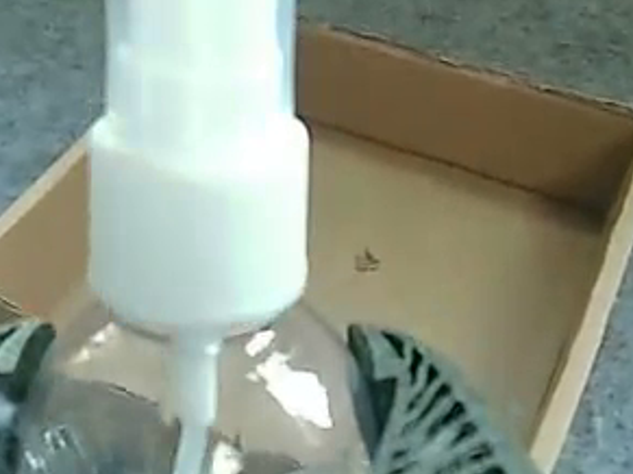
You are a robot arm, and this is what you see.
Estimate the true distance between pixel (x=44, y=166) and pixel (x=9, y=292). Answer in inches. Tell me briefly.
About 3.3 inches.
What's the camera depth reading for pixel (x=44, y=166) in inches? Answer in a sentence.
It's roughly 13.4 inches from the lens.
How much distance separates the camera from pixel (x=286, y=442) in inches? Answer in a sentence.
It's 4.2 inches away.
How far off is pixel (x=9, y=292) from whoever took this picture in inches? Answer in a sentence.
That's 10.5 inches.
Depth of pixel (x=66, y=57) minus depth of pixel (x=392, y=246) in inches? Tell me briefly.
By about 2.7 inches.
Estimate the real-world distance between pixel (x=286, y=442) and pixel (x=503, y=177). Answer in inches. Tell me briefly.
About 9.6 inches.
